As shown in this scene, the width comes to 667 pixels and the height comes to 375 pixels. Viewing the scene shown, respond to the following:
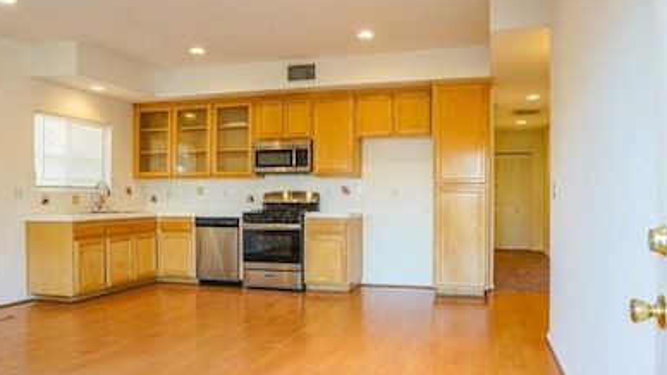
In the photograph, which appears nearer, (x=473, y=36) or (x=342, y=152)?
(x=473, y=36)

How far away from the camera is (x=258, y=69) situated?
6317 millimetres

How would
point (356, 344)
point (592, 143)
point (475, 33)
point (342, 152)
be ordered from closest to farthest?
point (592, 143) < point (356, 344) < point (475, 33) < point (342, 152)

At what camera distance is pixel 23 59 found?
5.48 m

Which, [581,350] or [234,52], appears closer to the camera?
[581,350]

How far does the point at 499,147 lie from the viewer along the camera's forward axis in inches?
424

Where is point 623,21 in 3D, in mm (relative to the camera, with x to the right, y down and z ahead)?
(991, -566, 1801)

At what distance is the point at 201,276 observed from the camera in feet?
21.0

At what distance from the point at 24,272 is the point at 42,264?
0.79 ft

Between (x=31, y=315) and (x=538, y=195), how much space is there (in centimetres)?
858

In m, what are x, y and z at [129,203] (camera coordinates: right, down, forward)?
(-2.60, 0.21, 6.89)

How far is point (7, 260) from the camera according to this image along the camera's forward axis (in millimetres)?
5279

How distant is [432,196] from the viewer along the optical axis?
5999 millimetres

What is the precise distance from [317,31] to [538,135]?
678cm

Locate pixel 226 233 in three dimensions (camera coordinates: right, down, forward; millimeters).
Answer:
(-1261, 538, 6320)

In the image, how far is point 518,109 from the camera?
789 cm

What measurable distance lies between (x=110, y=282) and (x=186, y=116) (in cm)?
226

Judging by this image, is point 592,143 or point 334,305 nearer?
point 592,143

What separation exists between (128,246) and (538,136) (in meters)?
7.85

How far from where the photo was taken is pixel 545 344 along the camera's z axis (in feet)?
12.1

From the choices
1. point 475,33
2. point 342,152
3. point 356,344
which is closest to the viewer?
point 356,344

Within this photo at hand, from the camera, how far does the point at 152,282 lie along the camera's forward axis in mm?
6562

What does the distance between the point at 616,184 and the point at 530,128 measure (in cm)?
894
